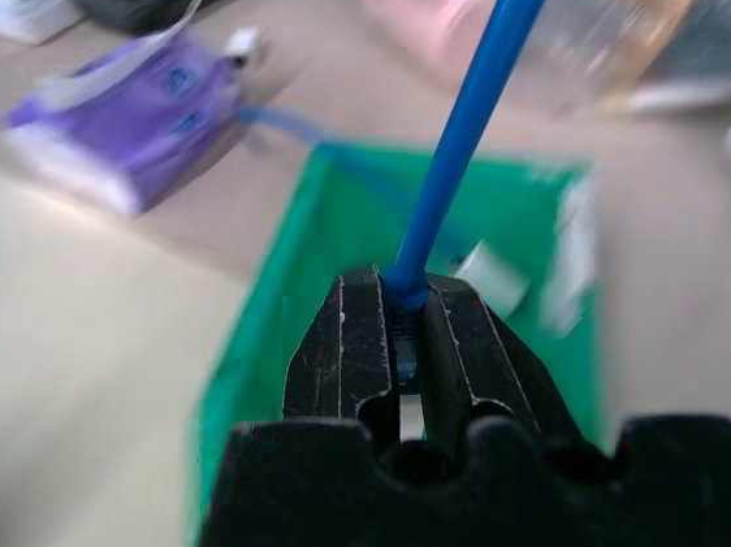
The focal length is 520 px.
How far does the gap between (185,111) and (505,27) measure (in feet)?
1.02

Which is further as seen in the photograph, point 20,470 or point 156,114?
point 156,114

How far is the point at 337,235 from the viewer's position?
0.24m

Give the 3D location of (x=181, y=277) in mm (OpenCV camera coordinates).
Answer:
(-107, 2, 297)

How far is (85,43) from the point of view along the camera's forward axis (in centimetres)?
49.6

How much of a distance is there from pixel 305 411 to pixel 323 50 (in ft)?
1.45

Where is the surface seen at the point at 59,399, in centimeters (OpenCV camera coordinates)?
(-15.2, 6.3, 24.9)

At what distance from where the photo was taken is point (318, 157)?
0.24 metres

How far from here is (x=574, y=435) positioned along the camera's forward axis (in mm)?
64

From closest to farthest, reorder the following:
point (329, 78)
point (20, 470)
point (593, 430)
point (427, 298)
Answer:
point (427, 298) → point (593, 430) → point (20, 470) → point (329, 78)

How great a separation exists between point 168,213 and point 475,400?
307 millimetres

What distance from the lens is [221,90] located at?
1.195 feet

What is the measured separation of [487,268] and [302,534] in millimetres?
217

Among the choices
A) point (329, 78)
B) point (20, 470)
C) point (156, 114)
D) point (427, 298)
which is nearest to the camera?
point (427, 298)

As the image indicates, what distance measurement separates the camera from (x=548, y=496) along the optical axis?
50 mm

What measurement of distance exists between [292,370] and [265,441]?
1.4cm

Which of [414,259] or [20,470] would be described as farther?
[20,470]

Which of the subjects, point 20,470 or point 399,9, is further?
point 399,9

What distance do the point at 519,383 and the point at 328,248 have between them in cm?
17.6

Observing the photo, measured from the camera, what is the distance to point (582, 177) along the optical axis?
227 mm

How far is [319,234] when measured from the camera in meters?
0.23

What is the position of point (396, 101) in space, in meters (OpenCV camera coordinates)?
(0.023, -0.132, 0.394)

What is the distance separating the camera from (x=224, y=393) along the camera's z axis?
174 mm
